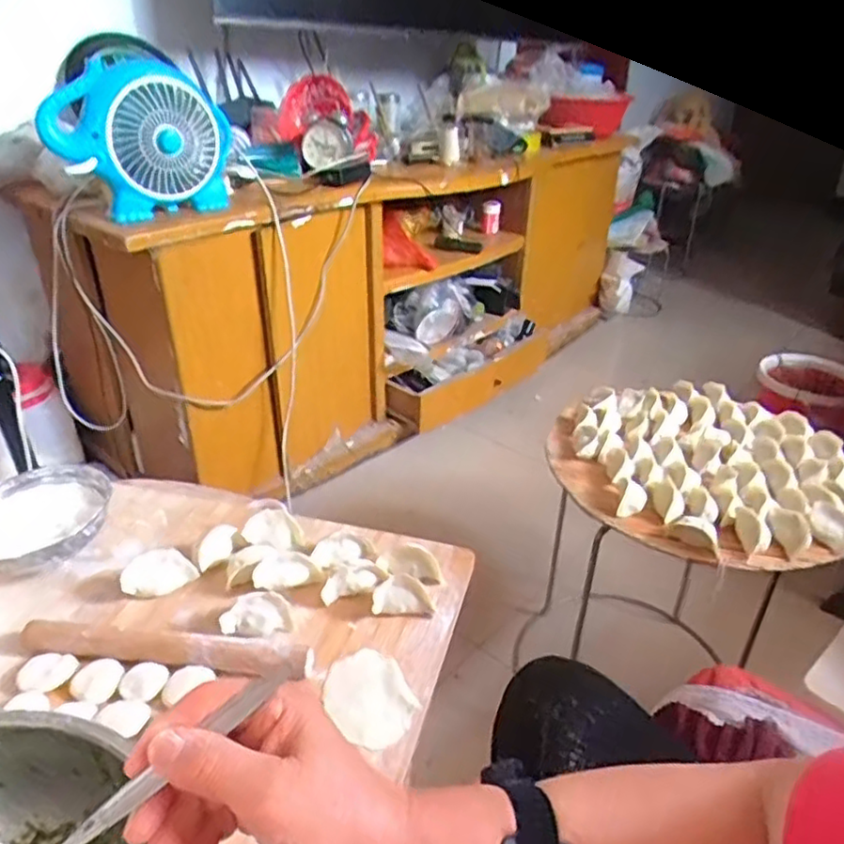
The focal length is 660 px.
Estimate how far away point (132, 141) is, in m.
1.066
